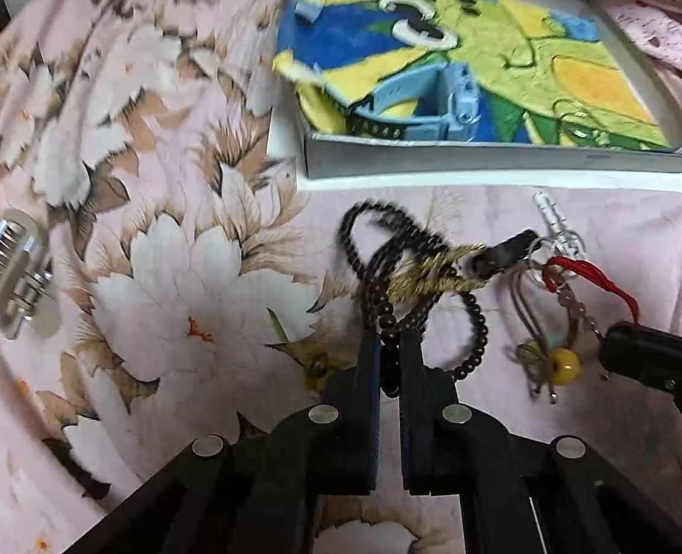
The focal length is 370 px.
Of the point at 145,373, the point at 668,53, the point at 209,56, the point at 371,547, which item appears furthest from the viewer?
the point at 668,53

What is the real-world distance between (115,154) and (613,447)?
0.326 m

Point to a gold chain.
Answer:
[431, 277]

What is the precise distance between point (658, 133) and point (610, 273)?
191mm

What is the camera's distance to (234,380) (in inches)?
6.03

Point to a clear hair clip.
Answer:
[10,271]

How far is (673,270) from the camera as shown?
0.186 metres

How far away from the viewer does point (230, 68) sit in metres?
0.199

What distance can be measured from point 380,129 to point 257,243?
86 millimetres

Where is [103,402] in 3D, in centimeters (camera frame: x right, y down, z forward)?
(-9.9, 5.3, 12.5)

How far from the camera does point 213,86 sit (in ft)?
0.624

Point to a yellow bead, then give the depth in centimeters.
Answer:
(562, 366), 14.3 centimeters

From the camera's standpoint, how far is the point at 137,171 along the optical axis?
18.1cm

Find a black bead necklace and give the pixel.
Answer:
(383, 262)

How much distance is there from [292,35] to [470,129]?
0.379 feet

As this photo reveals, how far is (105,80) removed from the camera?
0.681ft

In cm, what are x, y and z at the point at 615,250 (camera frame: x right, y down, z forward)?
(17.5, -1.4, 19.1)

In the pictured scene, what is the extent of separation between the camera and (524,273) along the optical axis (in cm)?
18.1

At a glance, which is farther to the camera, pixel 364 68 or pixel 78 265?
pixel 364 68

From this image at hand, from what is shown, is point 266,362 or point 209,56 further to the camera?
point 209,56

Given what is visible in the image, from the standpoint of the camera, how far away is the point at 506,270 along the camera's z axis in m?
0.175
